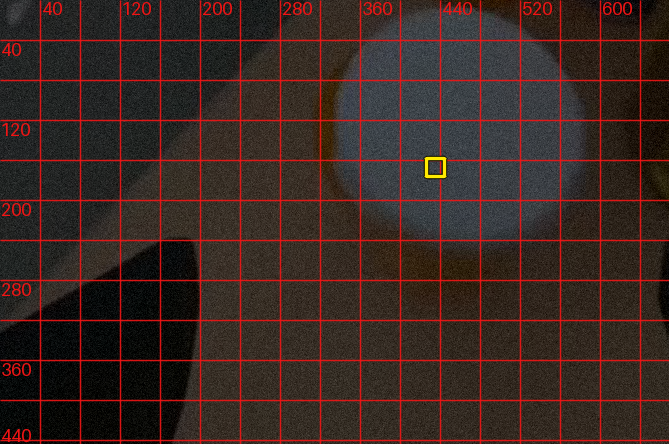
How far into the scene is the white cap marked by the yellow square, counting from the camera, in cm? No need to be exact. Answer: about 14 centimeters
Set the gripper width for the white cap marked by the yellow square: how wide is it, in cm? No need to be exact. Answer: about 5 centimeters
